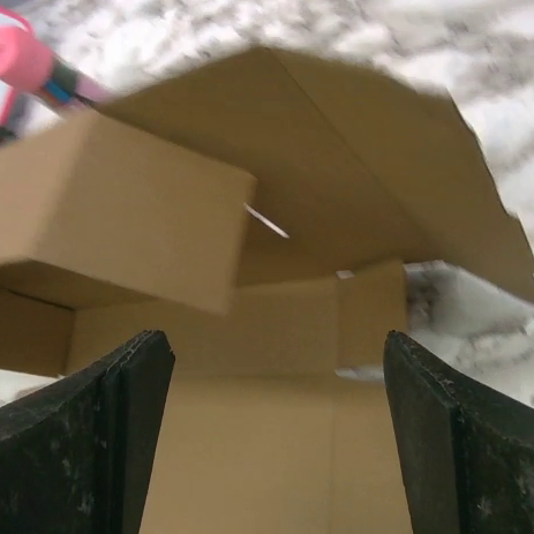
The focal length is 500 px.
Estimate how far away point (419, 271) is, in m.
0.289
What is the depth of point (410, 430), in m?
0.113
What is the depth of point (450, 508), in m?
0.085
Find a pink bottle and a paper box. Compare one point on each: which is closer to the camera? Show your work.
Pink bottle: at (19, 60), depth ≈ 37.0 cm
Paper box: at (90, 239), depth ≈ 15.4 cm
Depths: 15.4 < 37.0
Closer to the camera: paper box
